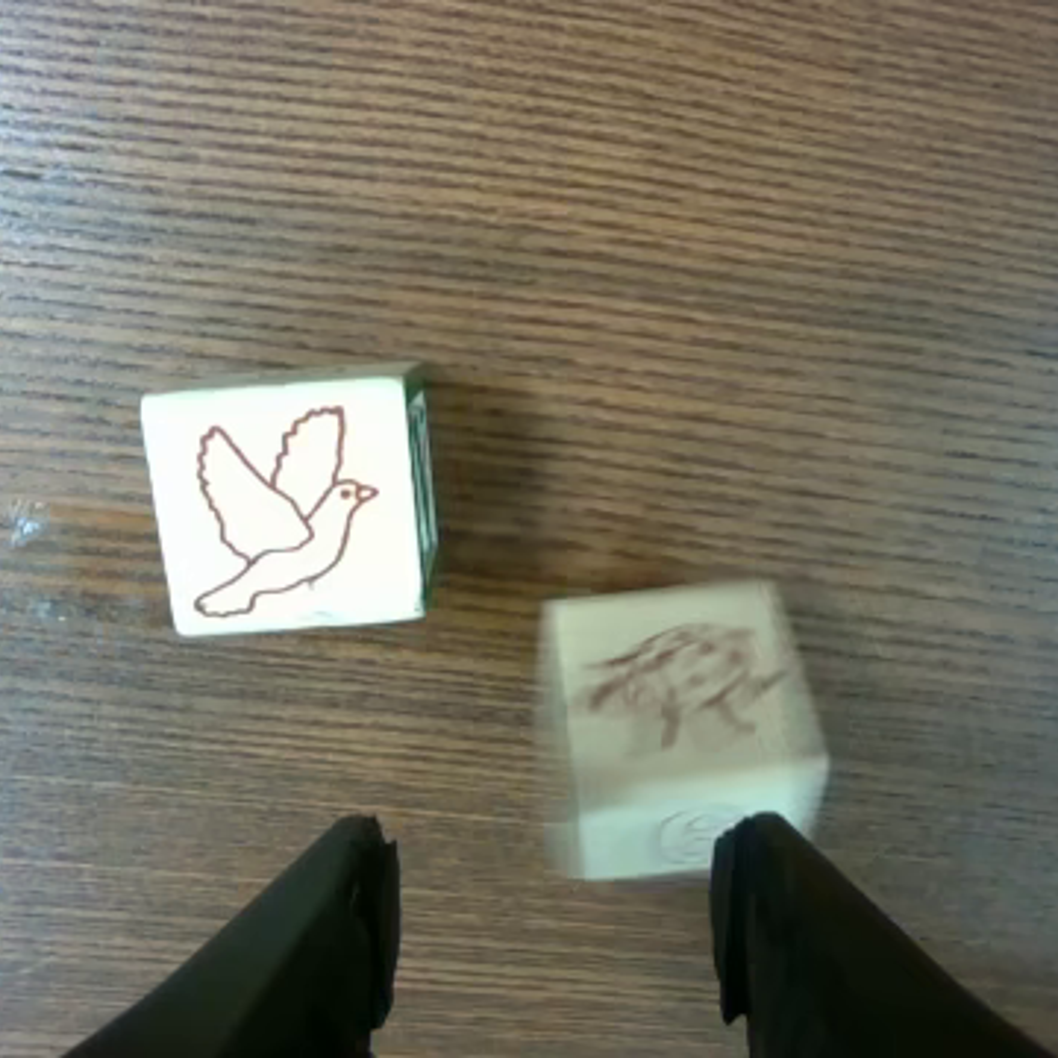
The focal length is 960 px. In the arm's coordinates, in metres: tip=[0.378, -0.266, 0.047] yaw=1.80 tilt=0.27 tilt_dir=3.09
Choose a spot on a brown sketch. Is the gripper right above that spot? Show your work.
Brown sketch: pixel (671, 721)
Spot straight below the gripper: (547, 743)
Error right in the image: about 0.016 m
Error up in the image: about 0.003 m
Image right, in the arm's axes = (cos(yaw), sin(yaw)) = (cos(1.80), sin(1.80)) = (-0.227, 0.974)
Image up, in the arm's axes = (-sin(yaw), cos(yaw)) = (-0.974, -0.227)
Move = error right * image right + error up * image up = 0.016 * (-0.227, 0.974) + 0.003 * (-0.974, -0.227) = (-0.007, 0.015) m
Goal = tip + move = (0.378, -0.266) + (-0.007, 0.015) = (0.371, -0.251) m
Length of the move = sqrt((-0.007)^2 + 0.015^2) = 0.017 m
Lined up (within 0.02 m)? 0.017 < 0.02, so yes
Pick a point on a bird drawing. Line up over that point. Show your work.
Bird drawing: pixel (286, 506)
Spot straight below the gripper: (547, 743)
Error right in the image: about -0.031 m
Error up in the image: about 0.032 m
Image right, in the arm's axes = (cos(yaw), sin(yaw)) = (cos(1.80), sin(1.80)) = (-0.227, 0.974)
Image up, in the arm's axes = (-sin(yaw), cos(yaw)) = (-0.974, -0.227)
Move = error right * image right + error up * image up = -0.031 * (-0.227, 0.974) + 0.032 * (-0.974, -0.227) = (-0.024, -0.037) m
Goal = tip + move = (0.378, -0.266) + (-0.024, -0.037) = (0.354, -0.303) m
Length of the move = sqrt((-0.024)^2 + (-0.037)^2) = 0.044 m
Lined up before the move (within 0.02 m)? 0.044 >= 0.02, so no
